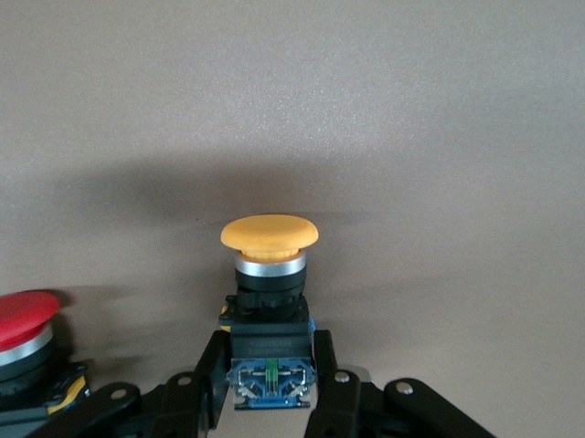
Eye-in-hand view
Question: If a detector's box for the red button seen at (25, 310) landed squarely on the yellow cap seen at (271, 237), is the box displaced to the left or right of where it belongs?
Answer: right

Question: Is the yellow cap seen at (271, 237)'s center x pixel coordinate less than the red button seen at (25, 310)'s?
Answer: no

